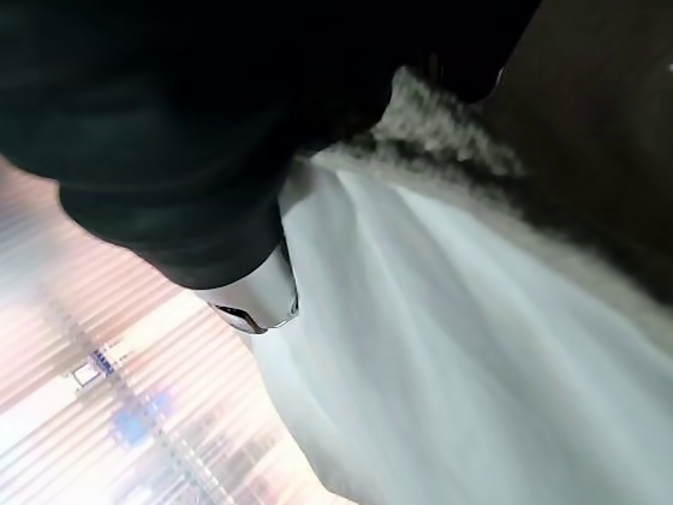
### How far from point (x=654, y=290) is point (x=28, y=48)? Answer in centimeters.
Around 18.5 cm

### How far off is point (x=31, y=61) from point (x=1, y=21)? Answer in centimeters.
Around 1.1 cm

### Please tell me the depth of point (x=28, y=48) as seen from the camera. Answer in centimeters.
Around 10.2 cm

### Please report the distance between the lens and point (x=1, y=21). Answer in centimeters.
Around 9.9 cm

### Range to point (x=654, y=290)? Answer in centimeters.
Around 11.1 cm

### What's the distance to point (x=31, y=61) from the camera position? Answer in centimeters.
Around 10.4 cm

